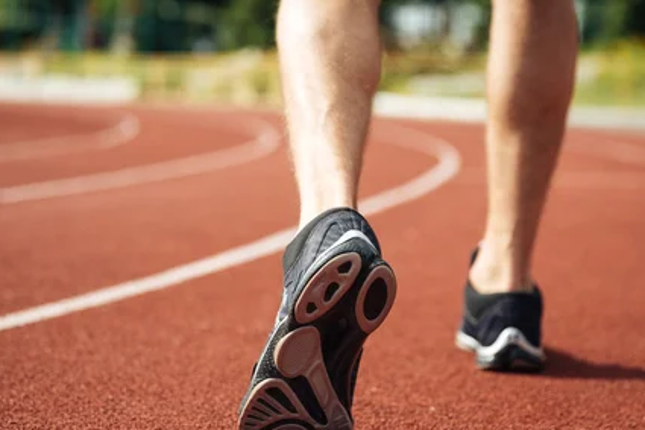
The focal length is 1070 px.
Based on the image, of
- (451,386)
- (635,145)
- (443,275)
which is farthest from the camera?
(635,145)

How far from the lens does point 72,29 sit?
46.1 metres

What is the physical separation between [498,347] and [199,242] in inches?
80.4

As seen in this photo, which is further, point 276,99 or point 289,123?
point 276,99

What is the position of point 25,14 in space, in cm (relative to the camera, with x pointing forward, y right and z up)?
(5341, -1493, 1005)

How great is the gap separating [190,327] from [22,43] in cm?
4430

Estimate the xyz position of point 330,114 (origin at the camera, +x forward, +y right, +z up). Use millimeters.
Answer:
(1794, 13, 168)

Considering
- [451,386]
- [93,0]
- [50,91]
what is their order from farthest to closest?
[93,0], [50,91], [451,386]

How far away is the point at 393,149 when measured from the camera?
9.43 meters

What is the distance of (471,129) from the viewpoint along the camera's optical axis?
503 inches

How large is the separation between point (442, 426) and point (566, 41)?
0.98 meters

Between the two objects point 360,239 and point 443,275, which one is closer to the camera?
point 360,239

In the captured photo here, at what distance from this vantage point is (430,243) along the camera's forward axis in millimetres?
4293

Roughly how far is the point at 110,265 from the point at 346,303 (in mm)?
2187

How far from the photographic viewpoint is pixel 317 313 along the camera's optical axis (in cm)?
162

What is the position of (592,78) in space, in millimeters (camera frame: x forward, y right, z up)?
(21447, 5431, 2746)

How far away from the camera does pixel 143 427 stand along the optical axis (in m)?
1.91

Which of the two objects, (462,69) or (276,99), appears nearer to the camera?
(276,99)

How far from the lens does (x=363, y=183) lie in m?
6.63

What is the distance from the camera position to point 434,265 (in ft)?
12.6

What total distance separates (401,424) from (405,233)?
261 centimetres

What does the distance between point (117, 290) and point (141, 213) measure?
1.87m

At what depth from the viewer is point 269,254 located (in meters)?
3.99
